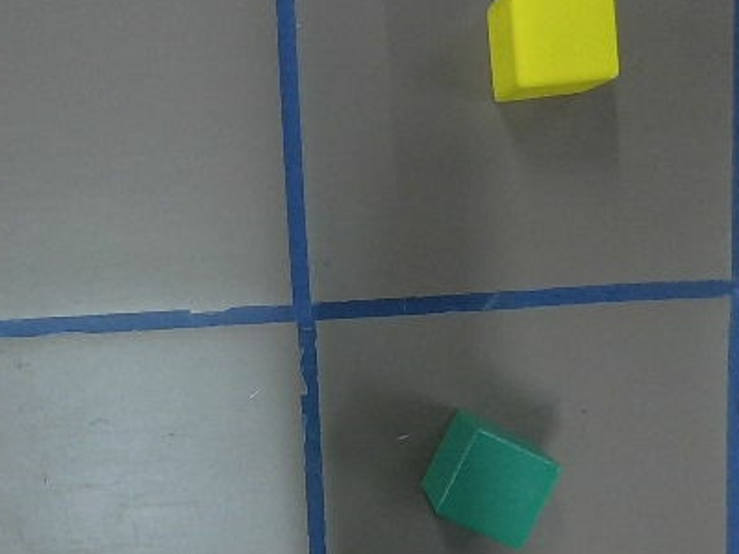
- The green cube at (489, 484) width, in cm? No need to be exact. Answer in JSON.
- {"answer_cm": 6}
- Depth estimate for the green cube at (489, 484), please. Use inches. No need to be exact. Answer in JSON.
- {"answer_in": 17}
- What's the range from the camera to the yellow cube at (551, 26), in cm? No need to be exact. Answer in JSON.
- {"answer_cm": 41}
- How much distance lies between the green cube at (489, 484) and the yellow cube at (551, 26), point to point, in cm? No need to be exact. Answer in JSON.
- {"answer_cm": 23}
